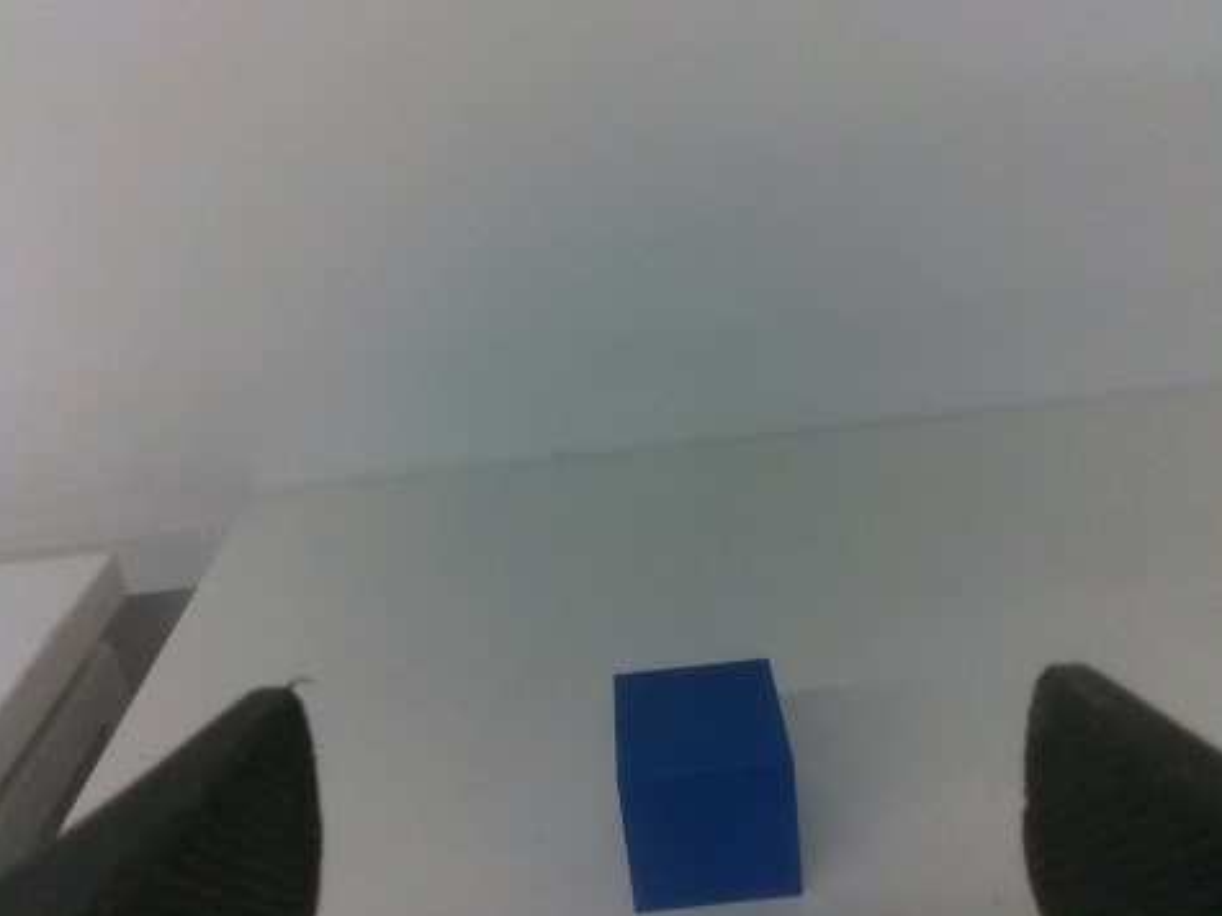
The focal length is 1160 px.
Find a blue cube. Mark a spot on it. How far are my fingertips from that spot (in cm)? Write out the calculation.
Where the fingertips would meet: at (682, 748), depth ~ 11.9 cm
Blue cube: at (703, 755), depth ~ 32.3 cm
Ahead = object depth - fingertip depth = 32.3 - 11.9 = 20.4 cm
Right of the fingertips ~ 1.2 cm
Down from the fingertips ~ 5.1 cm
Straight-line distance = sqrt(ahead**2 + right**2 + down**2) = sqrt(20.4**2 + 1.2**2 + 5.1**2) = 21.1 cm
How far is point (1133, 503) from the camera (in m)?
0.535
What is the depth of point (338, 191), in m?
0.587
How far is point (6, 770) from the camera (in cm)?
48.5
